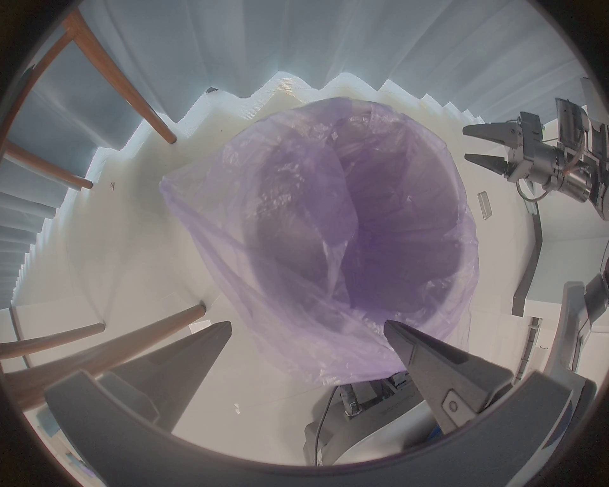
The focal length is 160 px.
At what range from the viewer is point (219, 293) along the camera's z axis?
1.042 ft

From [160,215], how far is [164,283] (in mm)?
157

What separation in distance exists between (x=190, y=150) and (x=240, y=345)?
0.473m

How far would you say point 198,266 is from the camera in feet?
1.028

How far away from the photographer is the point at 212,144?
329 millimetres

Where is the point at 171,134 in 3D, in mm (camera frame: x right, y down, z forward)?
(-326, -270, 286)

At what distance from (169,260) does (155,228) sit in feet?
0.282

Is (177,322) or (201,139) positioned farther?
(201,139)

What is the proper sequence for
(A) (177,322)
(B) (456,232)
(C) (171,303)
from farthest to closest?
(C) (171,303), (A) (177,322), (B) (456,232)

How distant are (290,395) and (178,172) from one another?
610mm

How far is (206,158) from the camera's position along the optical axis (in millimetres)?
324

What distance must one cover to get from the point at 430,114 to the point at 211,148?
82.3 cm

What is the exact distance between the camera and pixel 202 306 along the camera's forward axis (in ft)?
0.991

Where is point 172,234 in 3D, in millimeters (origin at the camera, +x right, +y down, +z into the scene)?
(-294, -21, 306)

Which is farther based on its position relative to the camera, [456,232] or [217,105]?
[217,105]

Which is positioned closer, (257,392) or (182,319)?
(182,319)

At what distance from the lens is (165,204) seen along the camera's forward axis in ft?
1.004

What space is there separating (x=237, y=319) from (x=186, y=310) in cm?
11.0

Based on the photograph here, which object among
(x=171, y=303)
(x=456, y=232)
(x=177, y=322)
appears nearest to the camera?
(x=456, y=232)

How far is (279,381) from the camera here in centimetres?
32.3

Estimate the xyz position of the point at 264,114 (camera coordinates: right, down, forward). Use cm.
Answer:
(-10.4, -33.7, 35.4)

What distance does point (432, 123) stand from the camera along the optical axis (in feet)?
1.514

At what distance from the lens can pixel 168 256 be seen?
303 mm
